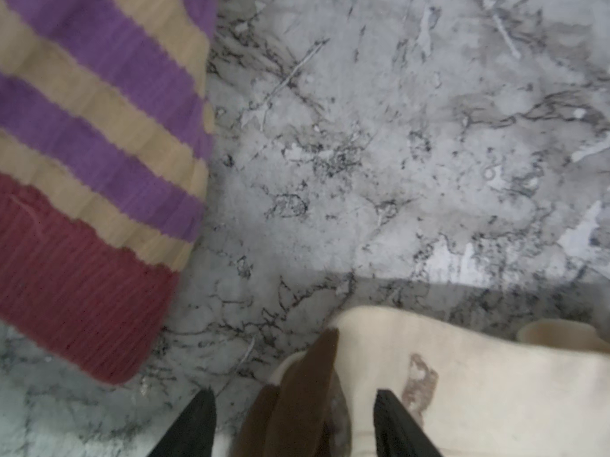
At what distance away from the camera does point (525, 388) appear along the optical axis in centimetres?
10.7

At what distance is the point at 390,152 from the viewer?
0.119 metres

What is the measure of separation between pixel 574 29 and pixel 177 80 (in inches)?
6.36

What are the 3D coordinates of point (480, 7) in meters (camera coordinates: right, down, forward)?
(0.069, -0.082, 0.125)

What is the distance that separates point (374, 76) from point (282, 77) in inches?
1.40

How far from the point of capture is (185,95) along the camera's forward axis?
6.5 centimetres

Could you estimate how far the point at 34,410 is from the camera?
0.327 feet

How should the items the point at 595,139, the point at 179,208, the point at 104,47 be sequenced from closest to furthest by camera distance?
1. the point at 104,47
2. the point at 179,208
3. the point at 595,139

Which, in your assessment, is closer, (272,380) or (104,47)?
(104,47)

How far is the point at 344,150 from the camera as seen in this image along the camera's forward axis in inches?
4.59

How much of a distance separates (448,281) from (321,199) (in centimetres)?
6.0

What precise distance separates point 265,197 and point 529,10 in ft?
0.421

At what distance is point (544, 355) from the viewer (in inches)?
4.15

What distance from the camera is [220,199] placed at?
109mm

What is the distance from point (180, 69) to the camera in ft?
0.204

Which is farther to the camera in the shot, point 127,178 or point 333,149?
point 333,149

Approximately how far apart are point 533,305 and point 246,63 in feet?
0.482

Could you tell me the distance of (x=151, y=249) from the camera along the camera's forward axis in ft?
0.247

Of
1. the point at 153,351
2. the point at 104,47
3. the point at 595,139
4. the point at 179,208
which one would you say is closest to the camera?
the point at 104,47

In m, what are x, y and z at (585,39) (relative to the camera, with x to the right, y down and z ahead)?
(0.116, -0.074, 0.132)

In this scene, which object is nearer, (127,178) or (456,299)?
(127,178)

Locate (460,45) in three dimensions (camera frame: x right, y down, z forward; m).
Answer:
(0.061, -0.068, 0.123)

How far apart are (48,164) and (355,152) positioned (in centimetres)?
9.4
